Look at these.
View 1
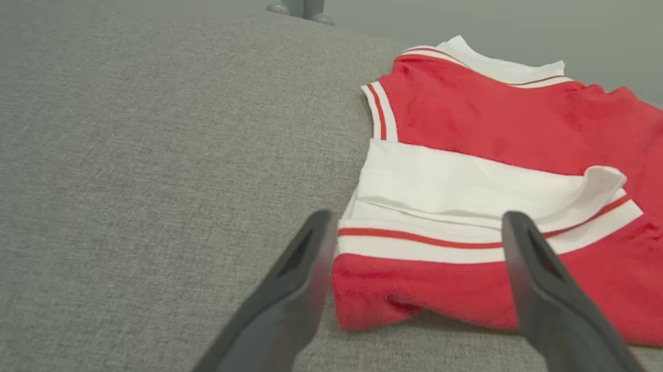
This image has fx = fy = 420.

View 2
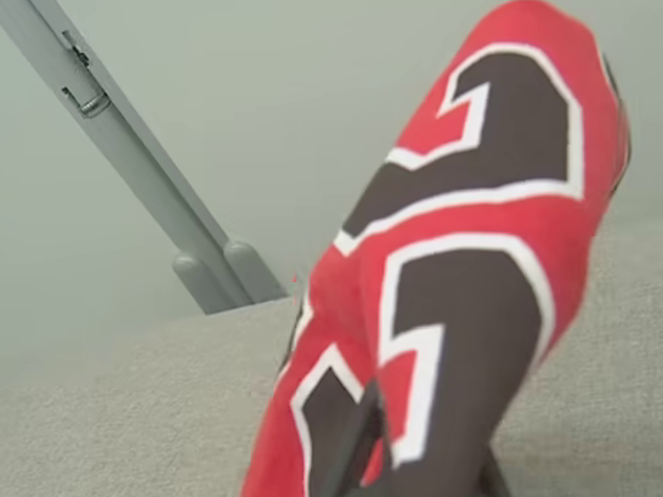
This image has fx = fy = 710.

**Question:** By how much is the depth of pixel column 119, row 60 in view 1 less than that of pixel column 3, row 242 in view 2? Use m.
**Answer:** 0.579 metres

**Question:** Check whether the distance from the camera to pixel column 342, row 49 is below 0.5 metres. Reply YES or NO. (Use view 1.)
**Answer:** YES

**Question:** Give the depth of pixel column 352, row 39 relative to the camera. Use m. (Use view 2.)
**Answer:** 0.576 metres

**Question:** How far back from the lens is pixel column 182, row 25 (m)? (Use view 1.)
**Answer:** 0.316 metres

